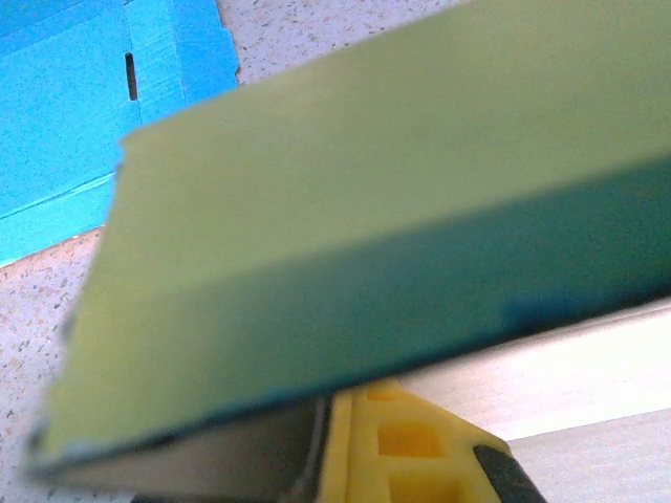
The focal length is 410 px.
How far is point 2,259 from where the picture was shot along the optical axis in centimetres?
21.2

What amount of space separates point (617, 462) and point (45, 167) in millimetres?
286

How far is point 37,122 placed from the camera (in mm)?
237

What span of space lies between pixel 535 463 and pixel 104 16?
33.3cm

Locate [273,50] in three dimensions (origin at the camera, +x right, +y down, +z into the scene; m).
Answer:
(-0.036, -0.115, 0.233)

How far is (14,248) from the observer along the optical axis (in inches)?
8.33

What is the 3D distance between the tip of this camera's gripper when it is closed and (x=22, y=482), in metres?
0.159

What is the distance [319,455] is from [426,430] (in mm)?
20

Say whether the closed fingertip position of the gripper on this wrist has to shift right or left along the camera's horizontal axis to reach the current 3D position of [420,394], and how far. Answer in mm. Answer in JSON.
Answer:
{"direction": "right", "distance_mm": 29}

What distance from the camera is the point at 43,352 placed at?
0.189 m

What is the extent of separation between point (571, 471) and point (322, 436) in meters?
0.100

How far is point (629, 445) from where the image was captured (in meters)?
0.122

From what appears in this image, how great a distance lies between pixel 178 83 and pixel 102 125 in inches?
1.91

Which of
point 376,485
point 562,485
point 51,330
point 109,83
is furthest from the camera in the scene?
point 109,83

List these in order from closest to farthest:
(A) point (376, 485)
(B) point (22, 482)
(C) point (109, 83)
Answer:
(A) point (376, 485) < (B) point (22, 482) < (C) point (109, 83)

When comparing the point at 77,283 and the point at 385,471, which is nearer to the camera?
the point at 385,471

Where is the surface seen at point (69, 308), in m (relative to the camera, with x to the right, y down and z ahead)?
(-0.128, 0.028, 0.194)

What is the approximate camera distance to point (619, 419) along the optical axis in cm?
12.5

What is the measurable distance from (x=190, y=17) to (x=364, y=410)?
0.858 feet

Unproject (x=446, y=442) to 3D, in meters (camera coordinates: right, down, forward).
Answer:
(0.017, 0.030, 0.063)

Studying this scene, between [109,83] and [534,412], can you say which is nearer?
[534,412]

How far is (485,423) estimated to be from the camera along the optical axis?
0.133 metres

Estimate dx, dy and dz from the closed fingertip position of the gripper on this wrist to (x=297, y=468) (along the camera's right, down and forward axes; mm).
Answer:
(-7, -3, -35)

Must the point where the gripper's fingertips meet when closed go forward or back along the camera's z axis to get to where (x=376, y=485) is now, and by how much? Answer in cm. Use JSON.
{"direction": "back", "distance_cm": 3.9}

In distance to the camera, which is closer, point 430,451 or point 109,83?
point 430,451

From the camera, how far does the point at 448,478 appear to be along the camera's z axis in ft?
0.186

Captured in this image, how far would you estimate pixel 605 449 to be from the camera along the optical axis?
0.123 metres
